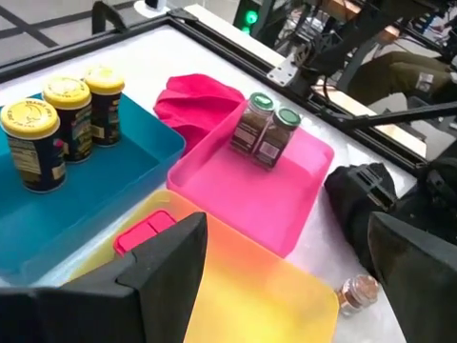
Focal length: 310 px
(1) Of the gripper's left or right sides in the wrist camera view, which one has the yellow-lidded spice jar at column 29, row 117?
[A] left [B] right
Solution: [A]
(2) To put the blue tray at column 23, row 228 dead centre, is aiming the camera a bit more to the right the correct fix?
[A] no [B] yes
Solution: [A]
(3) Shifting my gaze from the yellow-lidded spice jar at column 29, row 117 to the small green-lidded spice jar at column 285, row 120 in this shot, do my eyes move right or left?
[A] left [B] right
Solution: [B]
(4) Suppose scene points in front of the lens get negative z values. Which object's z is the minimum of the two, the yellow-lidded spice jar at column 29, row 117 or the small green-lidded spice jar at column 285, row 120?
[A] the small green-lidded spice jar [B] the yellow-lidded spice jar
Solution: [A]
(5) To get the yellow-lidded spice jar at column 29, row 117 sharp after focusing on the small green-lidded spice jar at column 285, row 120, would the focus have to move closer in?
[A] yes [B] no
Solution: [A]
